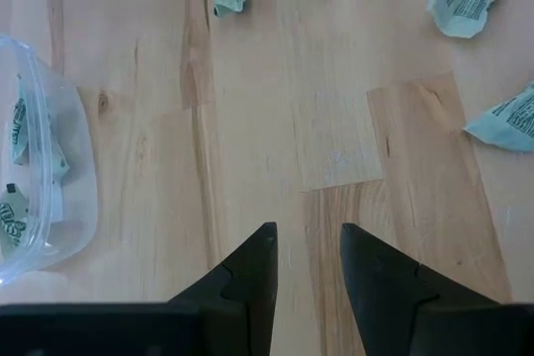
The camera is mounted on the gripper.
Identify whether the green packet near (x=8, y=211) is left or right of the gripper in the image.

left

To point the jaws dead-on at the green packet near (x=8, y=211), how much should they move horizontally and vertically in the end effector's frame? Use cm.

left by 18.5 cm; down by 3.2 cm

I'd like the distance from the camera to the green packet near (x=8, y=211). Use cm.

20.4 cm

